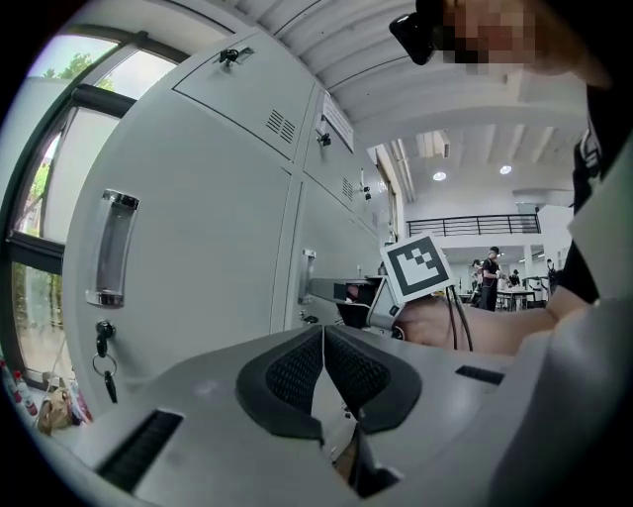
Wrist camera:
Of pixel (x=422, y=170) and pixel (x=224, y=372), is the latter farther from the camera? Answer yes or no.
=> No.
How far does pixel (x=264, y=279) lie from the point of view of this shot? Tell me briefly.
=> The distance from the camera to pixel (x=264, y=279) is 9.0 inches.
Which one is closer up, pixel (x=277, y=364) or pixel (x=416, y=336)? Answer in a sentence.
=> When pixel (x=277, y=364) and pixel (x=416, y=336) are compared by distance to the camera, the closer is pixel (x=277, y=364).
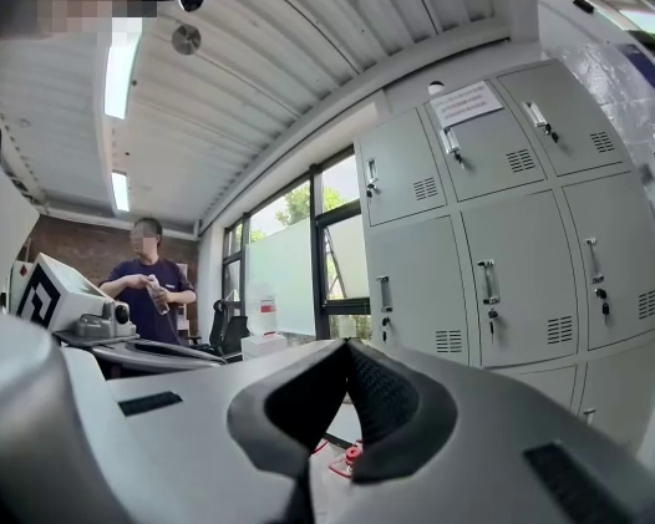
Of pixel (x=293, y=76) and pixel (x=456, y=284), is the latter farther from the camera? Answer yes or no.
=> No.
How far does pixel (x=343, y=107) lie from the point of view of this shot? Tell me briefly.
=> The distance from the camera to pixel (x=343, y=107) is 52.0 inches.
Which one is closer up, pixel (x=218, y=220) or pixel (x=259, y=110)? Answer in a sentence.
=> When pixel (x=218, y=220) and pixel (x=259, y=110) are compared by distance to the camera, the closer is pixel (x=259, y=110).
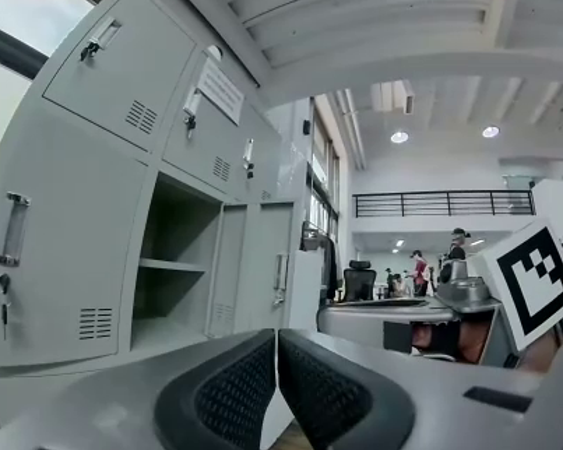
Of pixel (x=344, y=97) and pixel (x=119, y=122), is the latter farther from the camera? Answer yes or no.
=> No.
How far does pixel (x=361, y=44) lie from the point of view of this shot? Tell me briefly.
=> The distance from the camera to pixel (x=361, y=44) is 51.7 inches.
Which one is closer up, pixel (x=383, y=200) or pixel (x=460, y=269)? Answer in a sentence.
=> When pixel (x=383, y=200) and pixel (x=460, y=269) are compared by distance to the camera, the closer is pixel (x=460, y=269).
